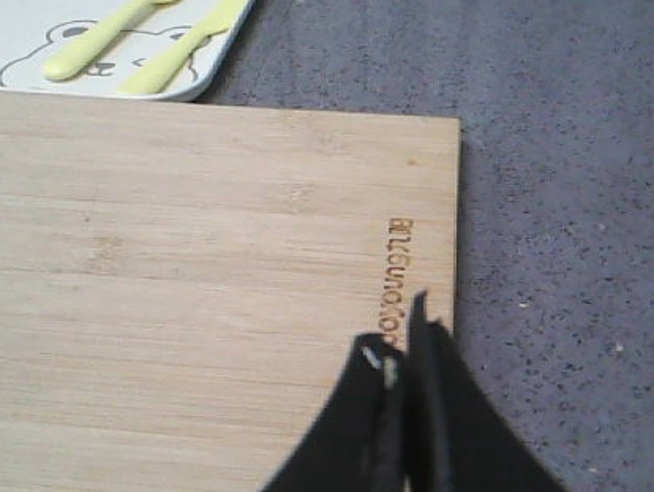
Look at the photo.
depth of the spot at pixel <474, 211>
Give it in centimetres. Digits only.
36.3
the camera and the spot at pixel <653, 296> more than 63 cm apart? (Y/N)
N
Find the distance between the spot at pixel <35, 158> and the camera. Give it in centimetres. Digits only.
37.9
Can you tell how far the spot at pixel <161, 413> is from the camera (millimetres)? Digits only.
268
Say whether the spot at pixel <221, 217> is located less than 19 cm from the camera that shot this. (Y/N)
N
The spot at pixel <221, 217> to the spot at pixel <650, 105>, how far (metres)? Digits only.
0.255
